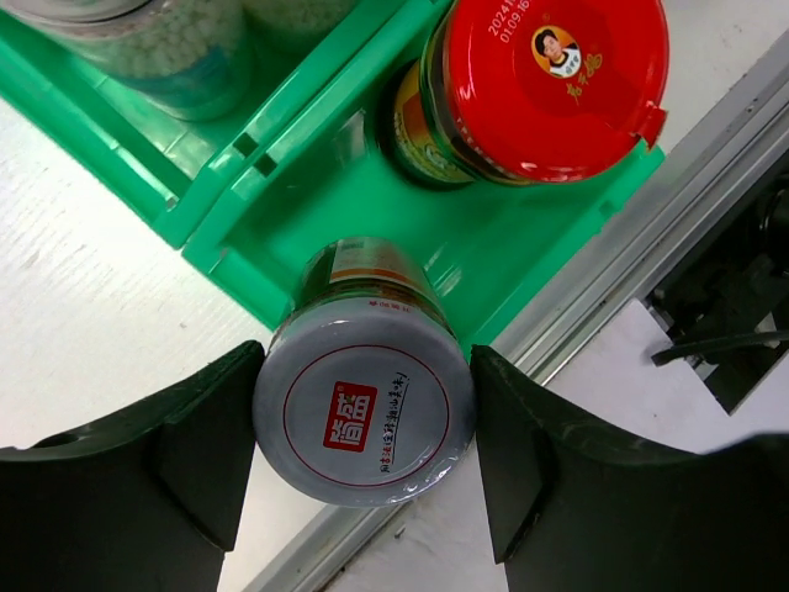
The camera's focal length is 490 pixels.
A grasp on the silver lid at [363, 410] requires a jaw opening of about 55 millimetres.
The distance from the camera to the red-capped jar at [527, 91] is 129 millimetres.
